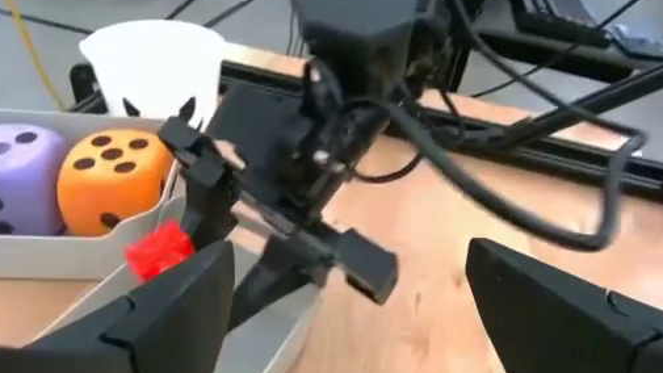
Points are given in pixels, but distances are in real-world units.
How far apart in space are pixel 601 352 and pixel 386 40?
0.528 feet

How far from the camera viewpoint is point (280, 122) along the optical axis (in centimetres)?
21.1

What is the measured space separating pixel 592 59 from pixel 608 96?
0.324 meters

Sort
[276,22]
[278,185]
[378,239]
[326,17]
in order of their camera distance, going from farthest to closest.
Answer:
1. [276,22]
2. [378,239]
3. [278,185]
4. [326,17]

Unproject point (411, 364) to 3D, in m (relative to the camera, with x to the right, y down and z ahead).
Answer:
(0.061, 0.137, 0.334)

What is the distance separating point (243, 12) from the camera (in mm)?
3187

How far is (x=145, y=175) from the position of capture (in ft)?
1.090

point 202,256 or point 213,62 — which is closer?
point 202,256

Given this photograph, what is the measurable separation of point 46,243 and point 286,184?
0.210 metres

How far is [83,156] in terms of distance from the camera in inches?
13.16

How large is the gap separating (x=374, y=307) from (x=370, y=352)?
4.2cm

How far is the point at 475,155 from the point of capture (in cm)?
57.1

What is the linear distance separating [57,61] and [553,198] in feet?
8.669

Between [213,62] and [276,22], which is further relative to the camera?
[276,22]

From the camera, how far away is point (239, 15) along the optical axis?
313.4 centimetres

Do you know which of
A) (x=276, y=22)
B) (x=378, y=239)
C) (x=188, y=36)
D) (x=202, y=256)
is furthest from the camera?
(x=276, y=22)

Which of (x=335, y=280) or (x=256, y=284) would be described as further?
(x=335, y=280)

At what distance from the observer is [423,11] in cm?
21.3

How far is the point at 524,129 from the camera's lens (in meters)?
0.556

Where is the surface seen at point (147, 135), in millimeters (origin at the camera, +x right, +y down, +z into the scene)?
(-165, -45, 371)

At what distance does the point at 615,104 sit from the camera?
1.646ft

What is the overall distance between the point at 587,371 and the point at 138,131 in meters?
0.380

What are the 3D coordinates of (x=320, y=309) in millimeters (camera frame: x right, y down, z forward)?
(-9, 103, 360)
